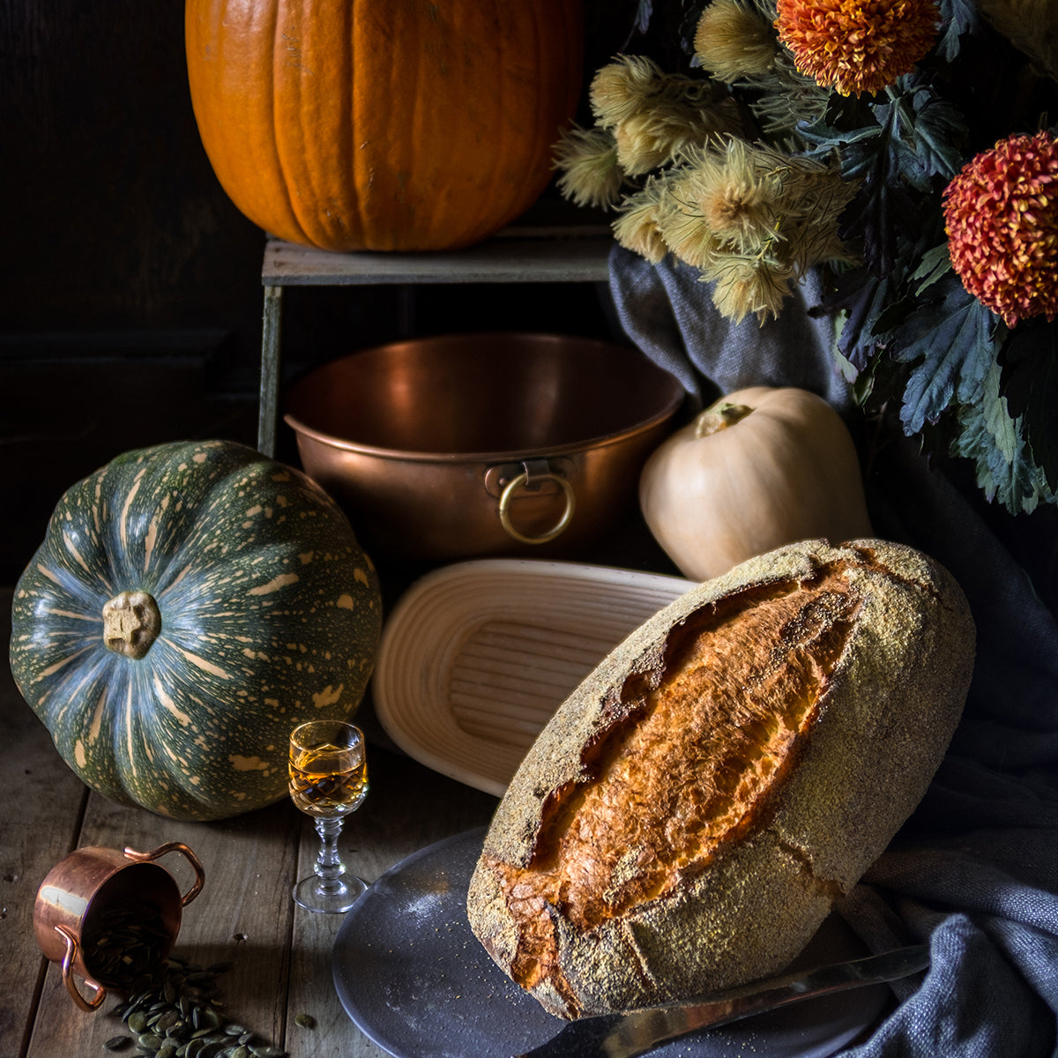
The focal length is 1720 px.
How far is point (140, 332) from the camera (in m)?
1.26
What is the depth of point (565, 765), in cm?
90.1
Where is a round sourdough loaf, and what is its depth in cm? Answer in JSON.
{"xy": [726, 777], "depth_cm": 88.4}
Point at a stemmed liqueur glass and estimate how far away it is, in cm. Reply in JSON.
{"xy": [328, 805], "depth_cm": 94.4}
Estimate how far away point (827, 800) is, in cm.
87.2
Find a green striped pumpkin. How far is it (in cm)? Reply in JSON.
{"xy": [191, 625], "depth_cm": 99.0}
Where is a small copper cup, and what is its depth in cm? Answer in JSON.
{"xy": [102, 896], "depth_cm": 90.1}
